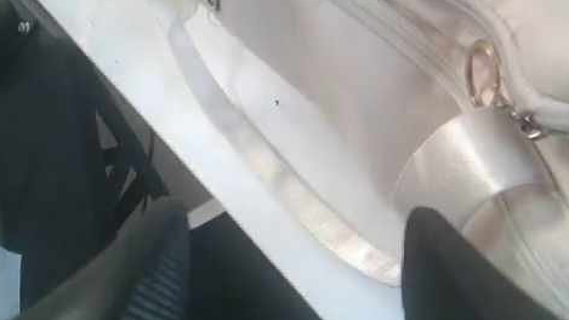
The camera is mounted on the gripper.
- Up or down from the gripper's aim in the wrist cam: how far to the metal zip slider near (482, 47)?
- 4 mm up
- Estimate how far the metal zip slider near (482, 47) sits to the left or right of the gripper tips.
- 75 mm right
- How much more forward travel do the fingers need to be level with the metal zip slider near (482, 47)?
- 127 mm
